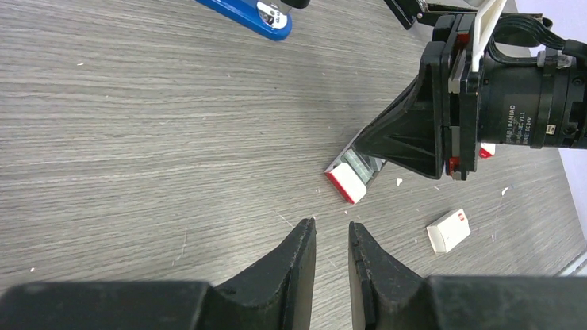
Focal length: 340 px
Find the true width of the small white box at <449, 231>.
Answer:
3.3 centimeters.
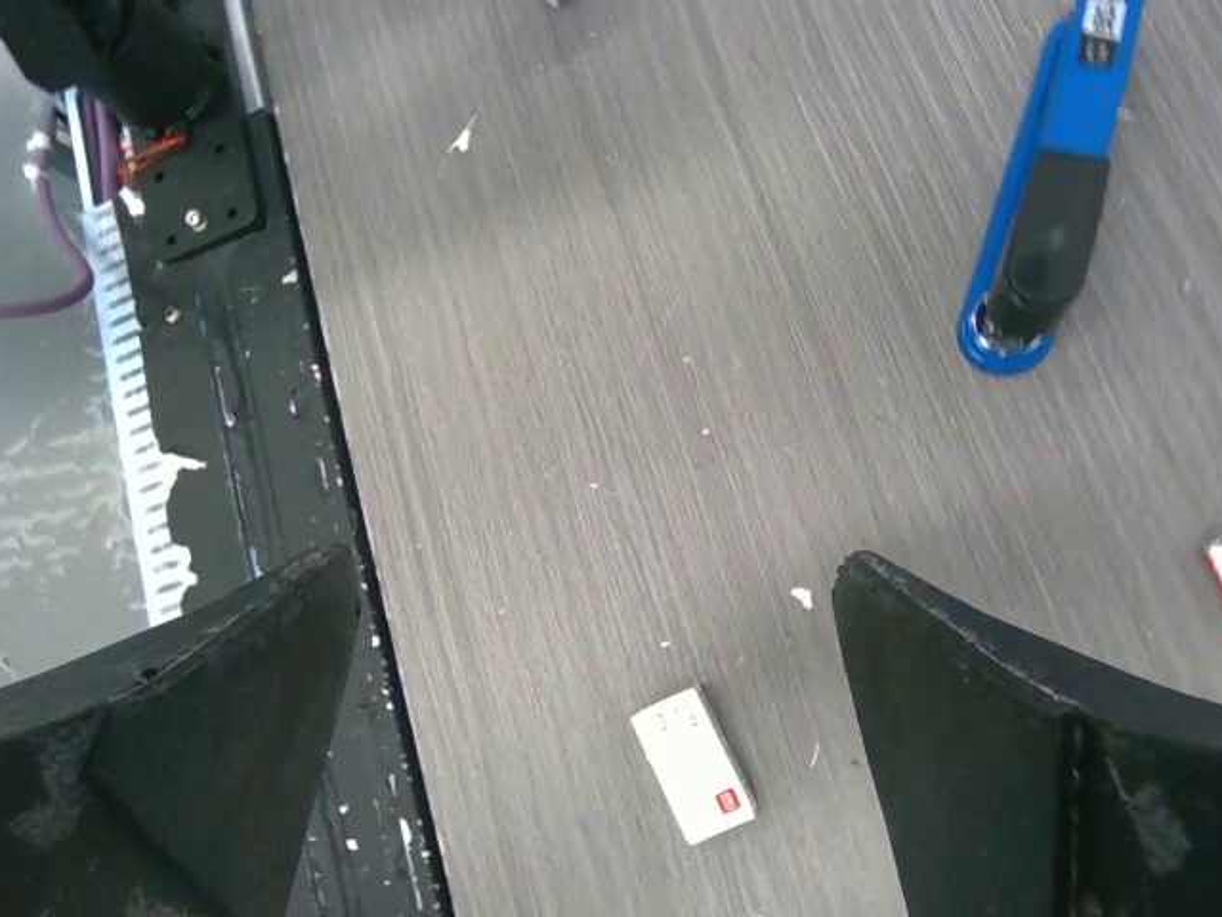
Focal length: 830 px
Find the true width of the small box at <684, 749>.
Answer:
3.0 centimeters.
